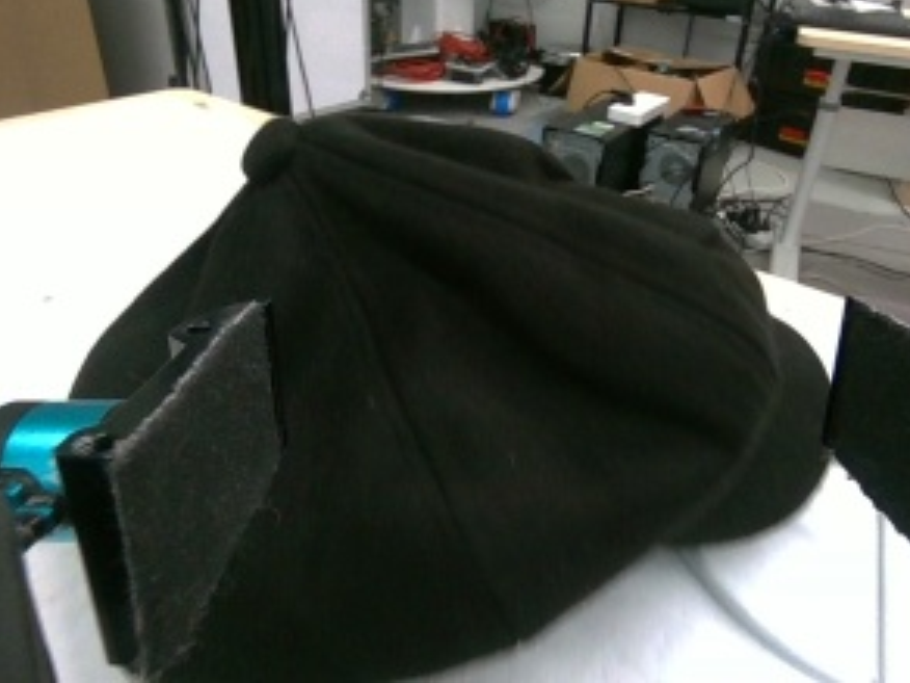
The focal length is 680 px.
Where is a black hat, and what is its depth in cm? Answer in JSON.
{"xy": [553, 394], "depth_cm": 16.2}
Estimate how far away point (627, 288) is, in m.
0.16
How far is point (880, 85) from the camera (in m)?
2.22
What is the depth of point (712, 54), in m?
2.98
